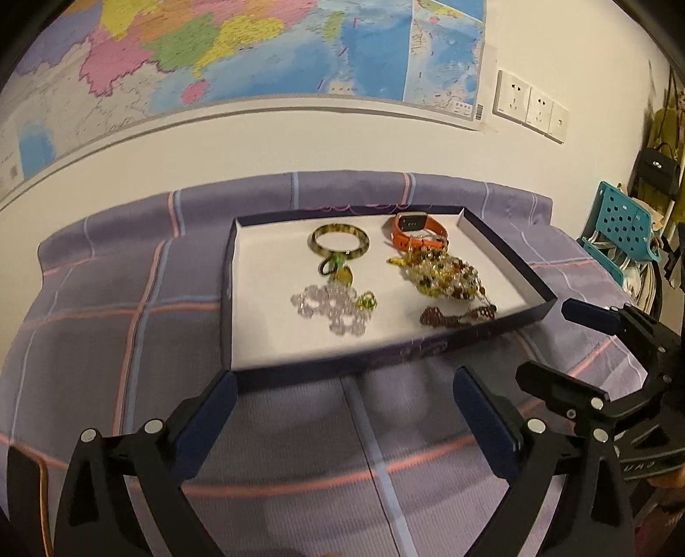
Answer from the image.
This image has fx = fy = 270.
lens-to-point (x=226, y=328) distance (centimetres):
16.4
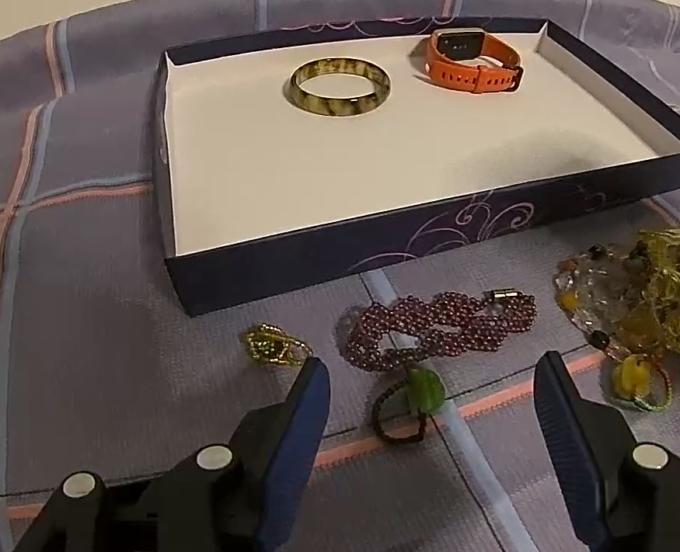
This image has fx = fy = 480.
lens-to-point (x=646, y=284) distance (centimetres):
17.1
